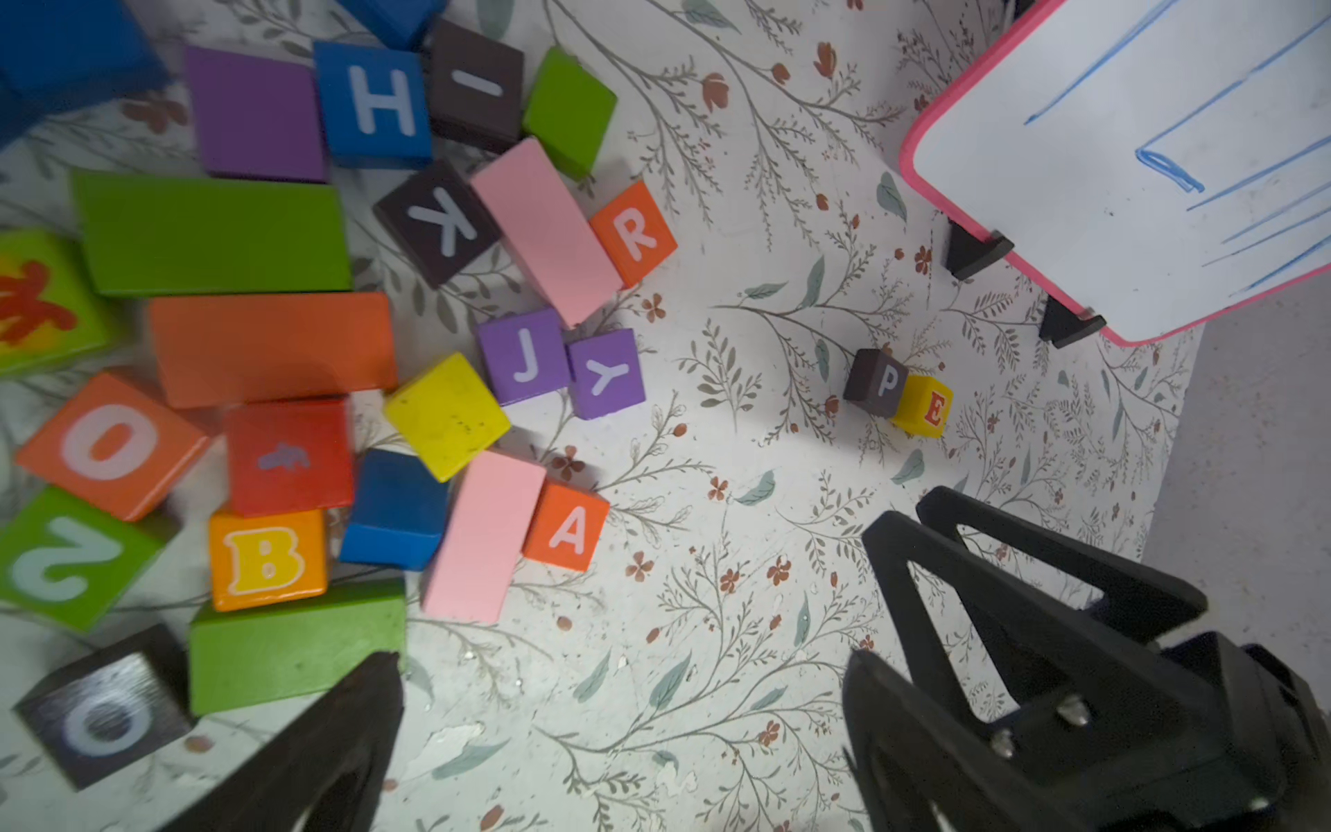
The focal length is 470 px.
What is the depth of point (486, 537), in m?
0.177
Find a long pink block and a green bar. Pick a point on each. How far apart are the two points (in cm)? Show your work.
Long pink block: pixel (561, 258), depth ≈ 17.6 cm
Green bar: pixel (173, 235), depth ≈ 12.7 cm
Difference across the image ≈ 9.9 cm
Depth difference = 17.6 - 12.7 = 4.9 cm
Total distance = sqrt(difference across the image^2 + depth difference^2) = sqrt(9.9^2 + 4.9^2) = 11.0 cm
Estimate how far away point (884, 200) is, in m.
0.271
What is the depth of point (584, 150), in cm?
17.6
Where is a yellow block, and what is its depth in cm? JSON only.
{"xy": [446, 414], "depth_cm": 15.1}
